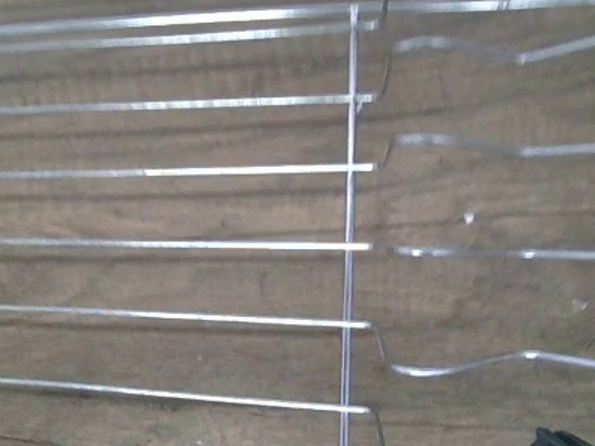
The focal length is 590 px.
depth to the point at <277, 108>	27.5cm
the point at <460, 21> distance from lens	27.6cm
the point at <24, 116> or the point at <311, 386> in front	The point at <311, 386>
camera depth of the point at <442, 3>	27.8cm
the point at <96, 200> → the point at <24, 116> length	6.2cm
